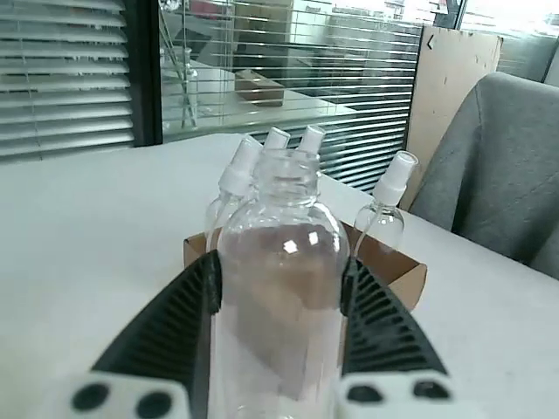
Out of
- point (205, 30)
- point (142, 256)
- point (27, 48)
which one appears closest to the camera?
point (142, 256)

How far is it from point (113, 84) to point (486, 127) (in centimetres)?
56.9

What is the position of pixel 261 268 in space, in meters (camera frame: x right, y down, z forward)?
(-0.008, 0.019, 0.126)

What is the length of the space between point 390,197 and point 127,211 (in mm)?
318

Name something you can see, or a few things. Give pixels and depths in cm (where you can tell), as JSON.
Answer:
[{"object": "grey chair", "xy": [506, 167], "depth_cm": 48.1}, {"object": "clear bottle", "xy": [282, 288]}]

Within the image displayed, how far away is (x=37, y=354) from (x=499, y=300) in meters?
0.403

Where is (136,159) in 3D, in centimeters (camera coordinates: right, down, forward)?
(-23.8, -8.0, 62.2)

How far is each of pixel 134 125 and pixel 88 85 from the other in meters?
0.095

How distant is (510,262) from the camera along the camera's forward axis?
45.8cm

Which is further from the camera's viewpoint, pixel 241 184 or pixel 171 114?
pixel 171 114

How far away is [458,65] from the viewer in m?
1.004

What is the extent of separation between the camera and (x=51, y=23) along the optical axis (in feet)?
1.848

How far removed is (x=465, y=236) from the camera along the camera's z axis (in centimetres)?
54.8

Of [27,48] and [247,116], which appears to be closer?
[27,48]

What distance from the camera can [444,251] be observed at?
46.6 cm

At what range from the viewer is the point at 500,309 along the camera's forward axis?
378 millimetres

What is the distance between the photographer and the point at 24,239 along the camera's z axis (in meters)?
0.404

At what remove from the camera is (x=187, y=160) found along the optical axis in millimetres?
642
